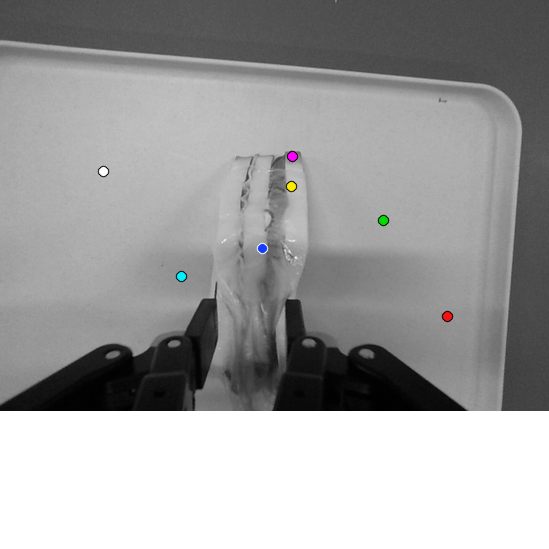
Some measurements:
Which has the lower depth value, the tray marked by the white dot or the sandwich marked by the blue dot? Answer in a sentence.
Of the sandwich marked by the blue dot and the tray marked by the white dot, the one nearer the lens is the sandwich.
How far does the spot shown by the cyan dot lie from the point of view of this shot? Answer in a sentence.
The depth at the spot shown by the cyan dot is 0.228 metres.
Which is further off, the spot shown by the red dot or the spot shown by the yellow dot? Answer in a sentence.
Of the pair the spot shown by the red dot and the spot shown by the yellow dot, the one farther out is the spot shown by the red dot.
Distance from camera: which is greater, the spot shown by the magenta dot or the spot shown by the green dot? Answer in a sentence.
In this photo, of the spot shown by the magenta dot and the spot shown by the green dot, the more distant one is the spot shown by the green dot.
